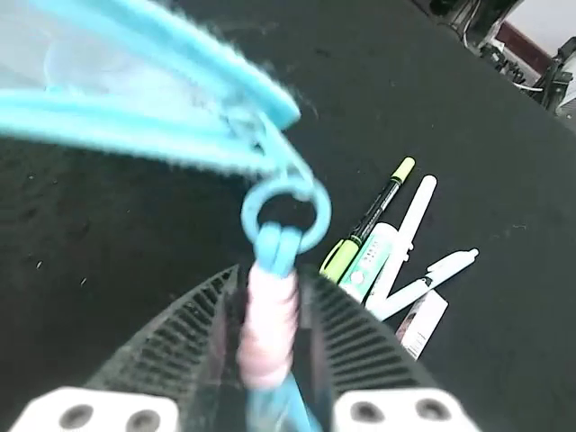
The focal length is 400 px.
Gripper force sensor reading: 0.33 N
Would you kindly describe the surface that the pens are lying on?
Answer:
A plain black surface.
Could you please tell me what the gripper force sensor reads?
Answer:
0.33 N
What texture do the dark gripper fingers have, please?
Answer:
Ridged, with parallel ribs.
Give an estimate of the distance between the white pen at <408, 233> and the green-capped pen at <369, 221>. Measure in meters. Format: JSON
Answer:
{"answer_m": 0.032}
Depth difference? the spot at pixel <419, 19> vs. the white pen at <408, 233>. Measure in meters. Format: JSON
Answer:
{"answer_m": 0.074}
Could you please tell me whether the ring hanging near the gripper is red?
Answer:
No, it's light blue.
